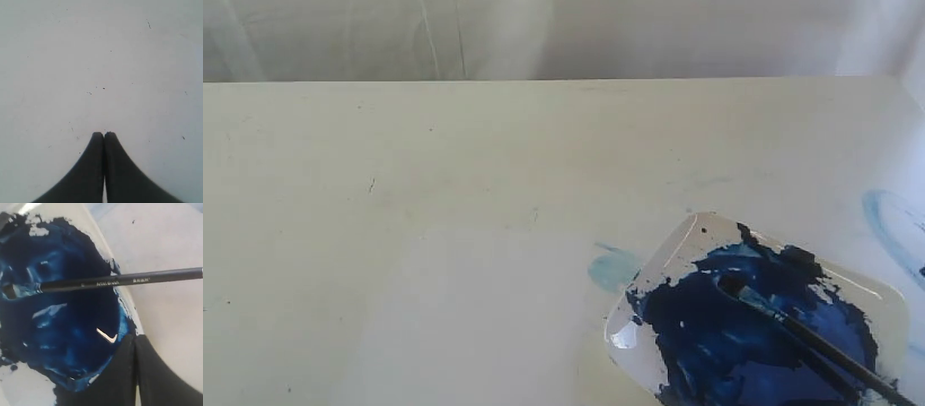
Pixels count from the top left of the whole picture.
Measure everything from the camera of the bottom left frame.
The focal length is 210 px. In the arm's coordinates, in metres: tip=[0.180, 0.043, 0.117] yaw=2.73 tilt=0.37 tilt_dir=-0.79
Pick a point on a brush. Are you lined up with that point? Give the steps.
Brush: at (144, 278)
Where the gripper would land: (166, 306)
Error right in the picture: about -0.019 m
Error up in the picture: about 0.031 m
Picture right, in the arm's axes = (cos(yaw), sin(yaw)) = (cos(2.73), sin(2.73)) = (-0.916, 0.400)
Picture up, in the arm's axes = (-sin(yaw), cos(yaw)) = (-0.400, -0.916)
Move = error right * picture right + error up * picture up = -0.019 * (-0.916, 0.400) + 0.031 * (-0.400, -0.916) = (0.005, -0.036) m
New position = tip + move = (0.180, 0.043) + (0.005, -0.036) = (0.185, 0.007) m
Distance to move = sqrt(0.005^2 + (-0.036)^2) = 0.036 m
Lined up (within 0.02 m)? 0.036 >= 0.02, so no
